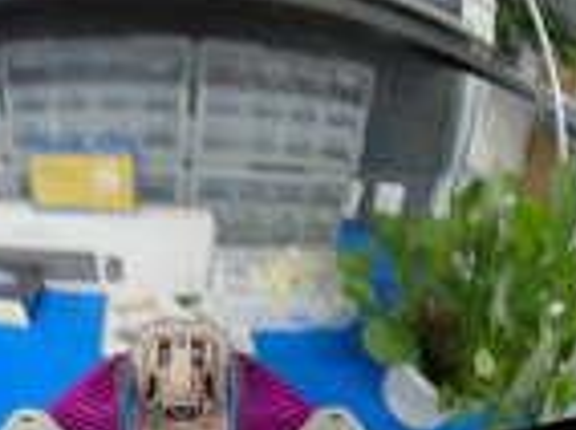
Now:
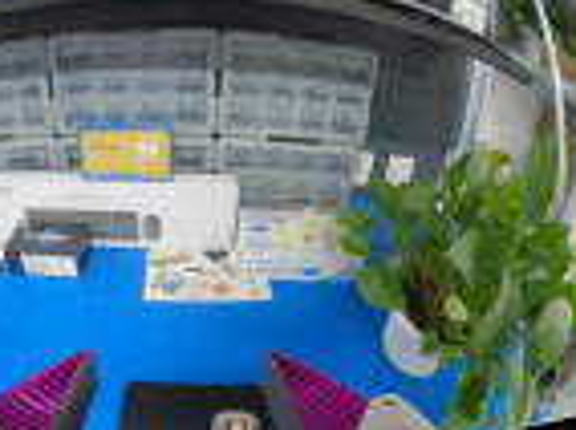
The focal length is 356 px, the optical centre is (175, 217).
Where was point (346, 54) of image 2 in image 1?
[339, 68]
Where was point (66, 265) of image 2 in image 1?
[13, 311]
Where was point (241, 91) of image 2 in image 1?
[218, 110]
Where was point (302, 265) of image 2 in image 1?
[288, 312]
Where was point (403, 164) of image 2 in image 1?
[393, 193]
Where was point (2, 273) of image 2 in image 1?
out of view
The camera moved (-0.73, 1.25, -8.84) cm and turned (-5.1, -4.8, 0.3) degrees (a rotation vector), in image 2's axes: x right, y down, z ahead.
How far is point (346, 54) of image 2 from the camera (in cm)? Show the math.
In image 1: (339, 68)
Lens distortion: too large to triangulate
Depth ≈ 50.5 cm
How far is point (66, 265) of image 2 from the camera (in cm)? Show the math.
In image 1: (13, 311)
Lens distortion: too large to triangulate
Depth ≈ 58.3 cm
